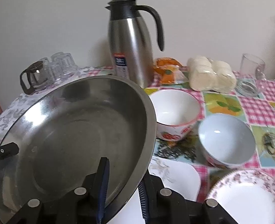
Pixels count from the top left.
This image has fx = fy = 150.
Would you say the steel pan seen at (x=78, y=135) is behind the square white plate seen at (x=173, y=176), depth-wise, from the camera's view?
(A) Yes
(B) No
(B) No
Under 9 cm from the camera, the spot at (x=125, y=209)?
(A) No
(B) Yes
(A) No
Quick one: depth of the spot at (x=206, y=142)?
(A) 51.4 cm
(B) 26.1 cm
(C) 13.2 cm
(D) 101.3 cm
(B) 26.1 cm
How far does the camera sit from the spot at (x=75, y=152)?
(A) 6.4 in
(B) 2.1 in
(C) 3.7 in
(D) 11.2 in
(A) 6.4 in
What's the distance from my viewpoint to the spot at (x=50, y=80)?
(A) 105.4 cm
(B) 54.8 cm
(B) 54.8 cm
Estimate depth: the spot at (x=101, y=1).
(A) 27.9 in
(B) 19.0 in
(B) 19.0 in
